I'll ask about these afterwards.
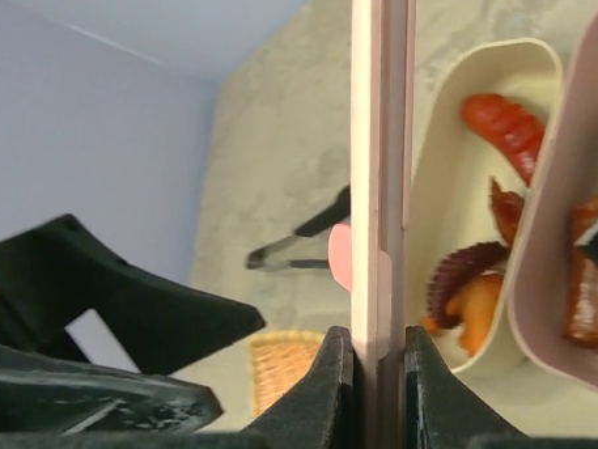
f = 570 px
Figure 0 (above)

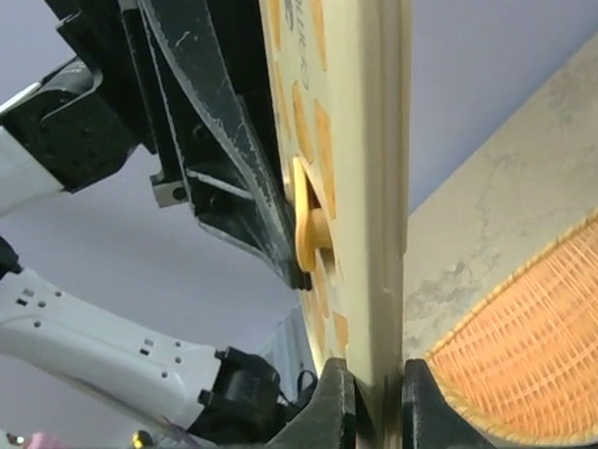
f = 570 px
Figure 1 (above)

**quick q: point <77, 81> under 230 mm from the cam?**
No.

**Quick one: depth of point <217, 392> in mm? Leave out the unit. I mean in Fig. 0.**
644

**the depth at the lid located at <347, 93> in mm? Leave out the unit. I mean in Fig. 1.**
92

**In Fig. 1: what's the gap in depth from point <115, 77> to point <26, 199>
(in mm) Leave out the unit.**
79

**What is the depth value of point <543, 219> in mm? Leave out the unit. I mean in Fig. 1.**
546

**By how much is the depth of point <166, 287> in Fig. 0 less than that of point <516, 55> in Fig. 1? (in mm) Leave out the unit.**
428

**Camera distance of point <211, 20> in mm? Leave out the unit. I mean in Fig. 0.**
754

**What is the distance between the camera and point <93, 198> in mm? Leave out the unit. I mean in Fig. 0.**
797

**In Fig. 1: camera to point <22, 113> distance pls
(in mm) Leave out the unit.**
345

